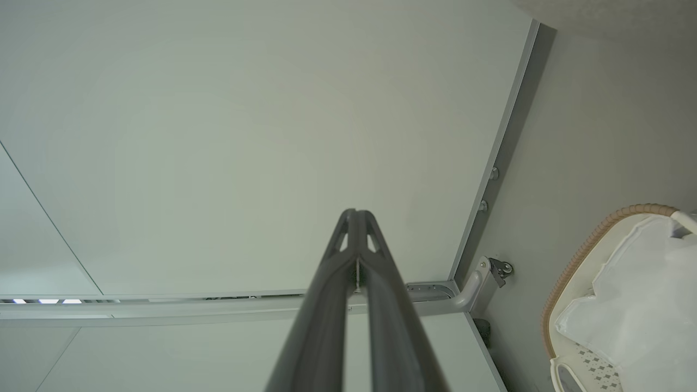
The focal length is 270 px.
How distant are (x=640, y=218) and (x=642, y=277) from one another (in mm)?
88

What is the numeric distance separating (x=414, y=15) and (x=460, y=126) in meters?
0.26

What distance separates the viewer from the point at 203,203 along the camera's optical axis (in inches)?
26.93

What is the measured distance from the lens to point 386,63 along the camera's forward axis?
0.55m

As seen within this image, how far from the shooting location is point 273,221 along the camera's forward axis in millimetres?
738

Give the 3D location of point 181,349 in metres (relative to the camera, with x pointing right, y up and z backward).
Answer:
(-0.432, -0.396, -0.677)

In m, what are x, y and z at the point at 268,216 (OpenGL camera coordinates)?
(-0.218, -0.056, -0.726)

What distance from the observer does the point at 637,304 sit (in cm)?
31.7

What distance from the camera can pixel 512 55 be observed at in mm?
551

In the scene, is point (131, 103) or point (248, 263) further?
point (248, 263)

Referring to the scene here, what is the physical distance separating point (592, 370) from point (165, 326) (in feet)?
3.09

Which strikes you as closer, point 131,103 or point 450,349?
point 131,103

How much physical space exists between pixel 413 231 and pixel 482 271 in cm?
21.1

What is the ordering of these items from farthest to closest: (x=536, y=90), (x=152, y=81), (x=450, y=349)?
(x=450, y=349) > (x=536, y=90) > (x=152, y=81)

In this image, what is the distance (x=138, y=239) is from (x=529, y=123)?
1.06 m

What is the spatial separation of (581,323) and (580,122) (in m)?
0.37

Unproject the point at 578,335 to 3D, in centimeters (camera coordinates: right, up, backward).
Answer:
(35.5, -21.5, -39.9)

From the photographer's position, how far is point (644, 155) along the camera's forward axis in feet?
1.29

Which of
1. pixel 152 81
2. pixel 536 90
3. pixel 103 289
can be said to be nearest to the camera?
pixel 152 81

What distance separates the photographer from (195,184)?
2.142 feet

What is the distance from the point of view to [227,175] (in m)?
0.65

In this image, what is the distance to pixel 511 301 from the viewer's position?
2.360 feet

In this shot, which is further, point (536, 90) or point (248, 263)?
point (248, 263)
